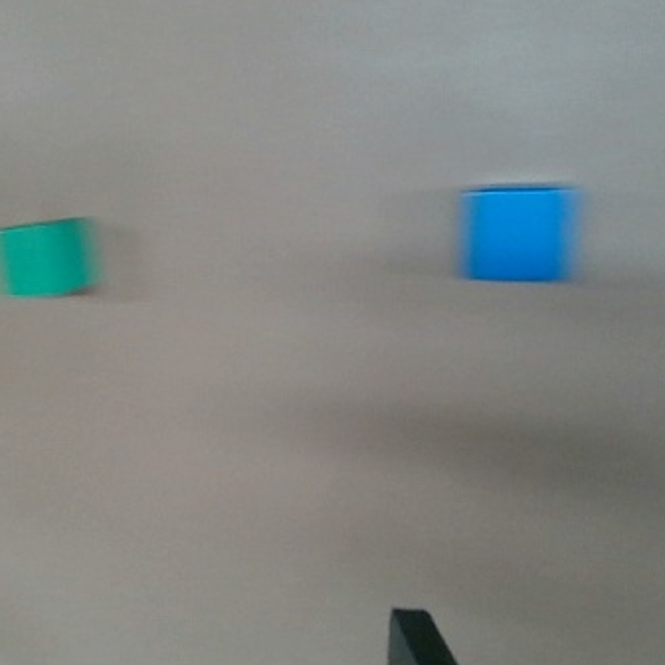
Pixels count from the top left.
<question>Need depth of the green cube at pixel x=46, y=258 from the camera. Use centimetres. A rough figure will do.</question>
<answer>Seen from the camera, the green cube at pixel x=46, y=258 lies at a depth of 53 centimetres.</answer>
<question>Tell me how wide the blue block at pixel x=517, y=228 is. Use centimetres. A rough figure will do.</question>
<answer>The blue block at pixel x=517, y=228 is roughly 6 centimetres across.</answer>
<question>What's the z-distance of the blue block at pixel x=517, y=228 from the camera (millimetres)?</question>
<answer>Looking through the camera, the blue block at pixel x=517, y=228 is about 410 millimetres away.</answer>
